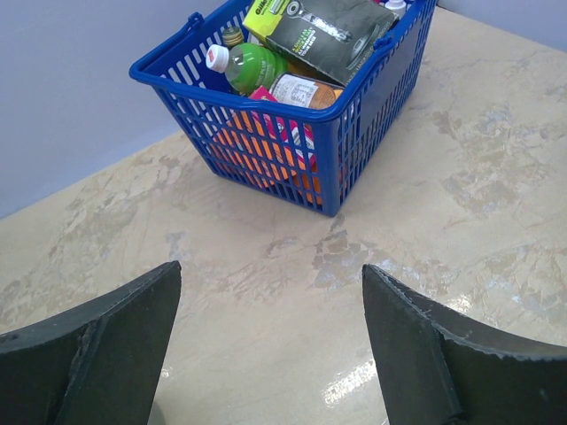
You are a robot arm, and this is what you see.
Along the camera's viewing axis, the point at (x=182, y=261) is 0.485 m out.
Along the camera's viewing axis, the point at (x=127, y=250) is 0.516 m out.
Along the camera's viewing axis, the point at (x=287, y=101) is 0.408 m out.
Along the camera's viewing axis, the point at (x=532, y=196) is 0.449 m out.
Along the camera's viewing axis, the point at (x=166, y=102) is 0.447 m out.
Along the camera's viewing axis, the point at (x=418, y=274) is 0.412 m out.
